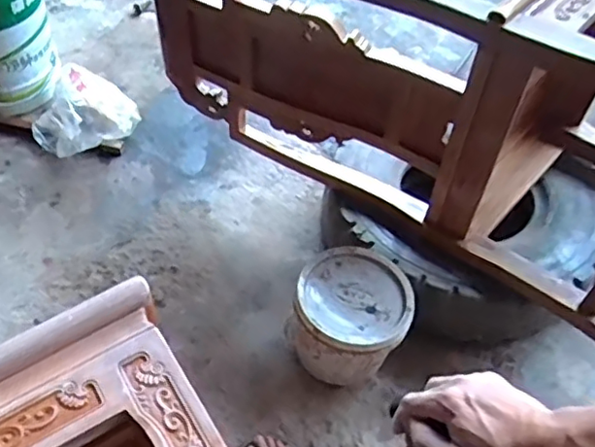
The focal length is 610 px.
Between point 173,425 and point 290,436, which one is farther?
point 290,436

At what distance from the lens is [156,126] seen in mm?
1426

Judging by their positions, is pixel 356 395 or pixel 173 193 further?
pixel 173 193

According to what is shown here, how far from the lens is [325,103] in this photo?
104.9 centimetres

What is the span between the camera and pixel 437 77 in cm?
92.4

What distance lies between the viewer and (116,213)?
4.159ft

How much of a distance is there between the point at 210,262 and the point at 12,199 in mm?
458

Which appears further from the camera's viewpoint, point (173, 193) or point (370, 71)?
point (173, 193)

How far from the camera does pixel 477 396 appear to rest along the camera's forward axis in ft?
1.78

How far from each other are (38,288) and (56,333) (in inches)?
29.88

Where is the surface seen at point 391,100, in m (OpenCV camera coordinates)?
(0.142, -0.191, 0.983)

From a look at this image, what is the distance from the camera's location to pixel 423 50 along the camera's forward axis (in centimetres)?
167.4

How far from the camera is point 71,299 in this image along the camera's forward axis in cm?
113.8

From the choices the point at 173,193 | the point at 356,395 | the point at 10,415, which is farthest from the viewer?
the point at 173,193

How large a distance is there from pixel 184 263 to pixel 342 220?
329 mm

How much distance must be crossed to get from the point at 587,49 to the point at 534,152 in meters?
0.47

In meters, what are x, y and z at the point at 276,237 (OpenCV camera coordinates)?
(-0.048, 0.030, 1.274)

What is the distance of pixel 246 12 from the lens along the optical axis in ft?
3.31

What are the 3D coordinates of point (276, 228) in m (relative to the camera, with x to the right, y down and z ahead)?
(-0.048, 0.012, 1.284)

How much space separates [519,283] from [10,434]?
82.8 cm

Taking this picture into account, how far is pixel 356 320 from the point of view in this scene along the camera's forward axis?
3.230 ft

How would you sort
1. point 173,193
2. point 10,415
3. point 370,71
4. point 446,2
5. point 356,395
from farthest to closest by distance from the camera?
1. point 173,193
2. point 356,395
3. point 370,71
4. point 446,2
5. point 10,415

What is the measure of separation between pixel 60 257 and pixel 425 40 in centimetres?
106.6
